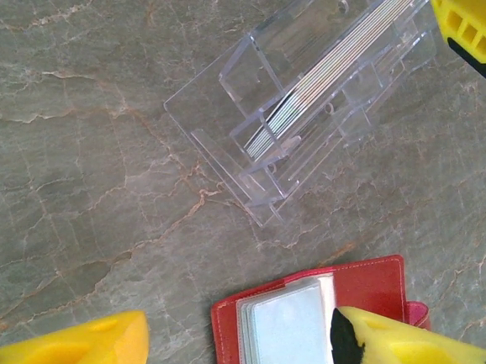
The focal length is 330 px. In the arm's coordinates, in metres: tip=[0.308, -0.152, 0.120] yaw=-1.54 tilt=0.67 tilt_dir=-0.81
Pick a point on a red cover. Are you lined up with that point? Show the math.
Red cover: at (370, 285)
Spot straight below the gripper: (143, 261)
Error right in the picture ≈ 0.167 m
Error up in the picture ≈ -0.034 m
Picture right, in the arm's axes = (cos(yaw), sin(yaw)) = (cos(-1.54), sin(-1.54)) = (0.031, -1.000)
Picture up, in the arm's axes = (-sin(yaw), cos(yaw)) = (1.000, 0.031)
Move = error right × picture right + error up × picture up = 0.167 × (0.031, -1.000) + (-0.034) × (1.000, 0.031) = (-0.029, -0.168) m
Goal = tip + move = (0.308, -0.152) + (-0.029, -0.168) = (0.279, -0.320) m
Length of the move = √((-0.029)² + (-0.168)²) = 0.170 m
Lined up (within 0.02 m)? 0.170 ≥ 0.02, so no
